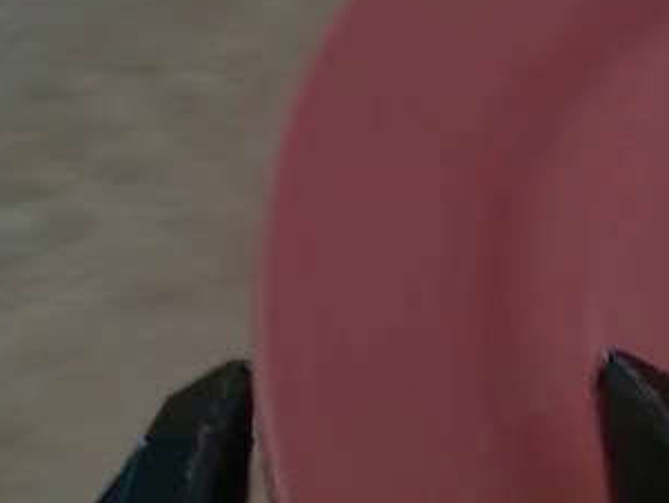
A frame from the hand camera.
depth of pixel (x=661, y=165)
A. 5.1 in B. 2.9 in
A
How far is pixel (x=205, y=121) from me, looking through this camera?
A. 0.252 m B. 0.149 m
B
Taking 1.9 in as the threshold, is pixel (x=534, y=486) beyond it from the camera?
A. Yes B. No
A
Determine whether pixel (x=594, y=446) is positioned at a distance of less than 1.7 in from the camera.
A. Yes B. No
B
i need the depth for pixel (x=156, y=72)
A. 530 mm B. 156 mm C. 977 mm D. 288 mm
B
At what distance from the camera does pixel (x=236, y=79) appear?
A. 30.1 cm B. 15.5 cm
B
